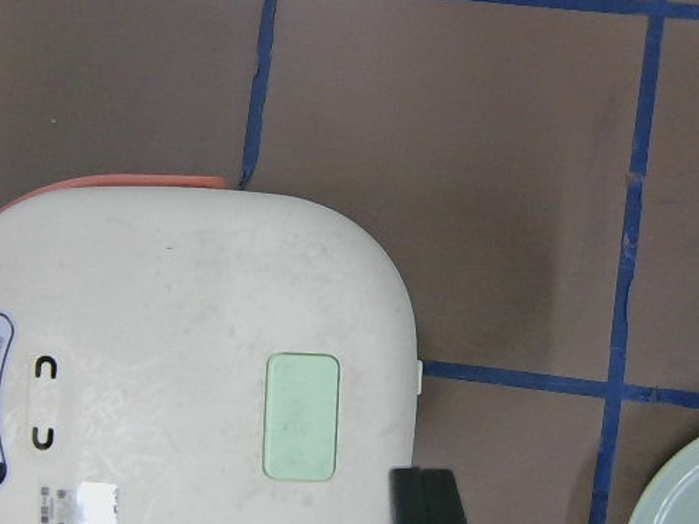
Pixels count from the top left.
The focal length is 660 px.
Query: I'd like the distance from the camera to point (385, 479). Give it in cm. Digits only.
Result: 23.9
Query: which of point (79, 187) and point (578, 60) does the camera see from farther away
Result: point (578, 60)
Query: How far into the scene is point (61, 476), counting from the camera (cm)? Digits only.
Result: 24.0
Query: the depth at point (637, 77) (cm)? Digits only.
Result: 40.4
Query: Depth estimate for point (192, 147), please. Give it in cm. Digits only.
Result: 43.2
